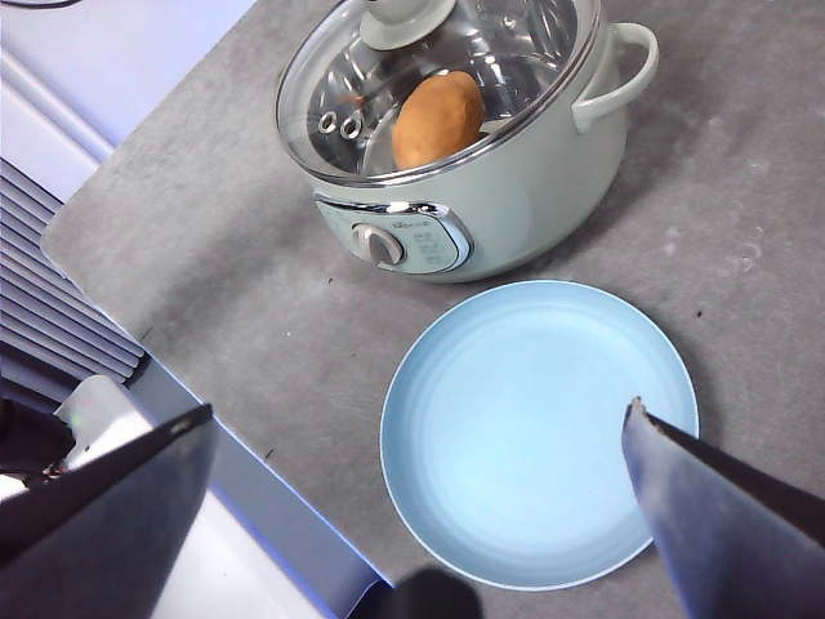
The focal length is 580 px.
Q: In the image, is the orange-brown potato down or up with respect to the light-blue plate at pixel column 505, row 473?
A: Up.
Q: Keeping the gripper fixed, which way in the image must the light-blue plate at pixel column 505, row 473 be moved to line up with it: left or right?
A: Left.
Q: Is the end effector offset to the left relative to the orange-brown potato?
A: Yep.
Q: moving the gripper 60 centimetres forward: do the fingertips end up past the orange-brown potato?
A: Yep.
